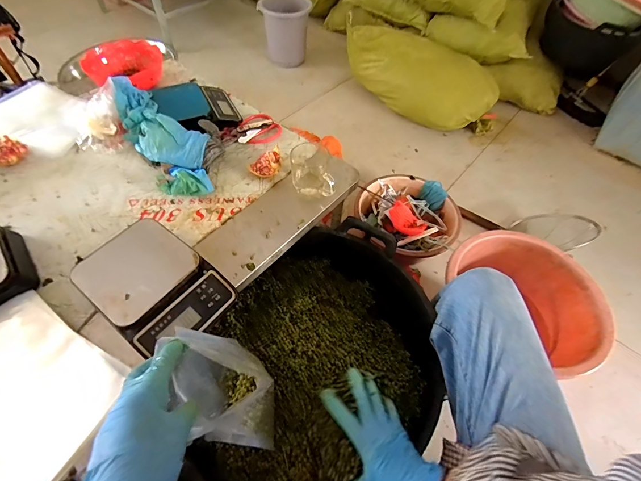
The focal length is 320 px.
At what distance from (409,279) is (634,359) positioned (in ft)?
2.685

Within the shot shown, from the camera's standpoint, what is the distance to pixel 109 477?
242mm

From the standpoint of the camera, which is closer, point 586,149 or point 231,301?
point 231,301

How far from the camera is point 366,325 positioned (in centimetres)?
66.9

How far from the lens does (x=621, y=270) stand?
3.808 ft

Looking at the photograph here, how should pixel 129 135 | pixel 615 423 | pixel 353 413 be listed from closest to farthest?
pixel 353 413 < pixel 129 135 < pixel 615 423

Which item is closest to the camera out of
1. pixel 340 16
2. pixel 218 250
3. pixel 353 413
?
pixel 353 413

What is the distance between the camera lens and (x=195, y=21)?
2078mm

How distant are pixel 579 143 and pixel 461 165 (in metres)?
0.594

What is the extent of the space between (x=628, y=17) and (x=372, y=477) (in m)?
1.893

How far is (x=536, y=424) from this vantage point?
17.08 inches

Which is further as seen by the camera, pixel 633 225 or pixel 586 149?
pixel 586 149

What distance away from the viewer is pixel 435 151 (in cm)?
142.1

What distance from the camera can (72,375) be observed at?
43.0cm

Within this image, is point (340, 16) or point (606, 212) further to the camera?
point (340, 16)

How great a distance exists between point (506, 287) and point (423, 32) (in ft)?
5.085

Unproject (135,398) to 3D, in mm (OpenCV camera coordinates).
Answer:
(-161, 138, 288)

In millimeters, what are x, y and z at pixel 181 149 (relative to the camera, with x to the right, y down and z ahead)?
(-278, -183, 646)

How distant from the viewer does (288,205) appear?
0.647m

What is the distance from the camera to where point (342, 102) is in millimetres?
1453

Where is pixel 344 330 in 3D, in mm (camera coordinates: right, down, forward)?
(46, 165, 607)

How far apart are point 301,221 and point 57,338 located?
1.334 ft

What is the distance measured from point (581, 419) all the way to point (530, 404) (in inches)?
24.64
